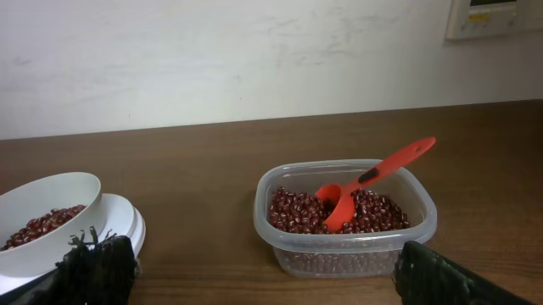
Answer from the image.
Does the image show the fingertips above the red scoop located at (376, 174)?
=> no
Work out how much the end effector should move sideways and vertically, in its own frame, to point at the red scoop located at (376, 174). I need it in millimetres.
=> 96 mm right, 52 mm down
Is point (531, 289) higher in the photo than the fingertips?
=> no
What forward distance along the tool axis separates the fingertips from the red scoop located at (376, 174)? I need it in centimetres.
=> about 14.8 cm
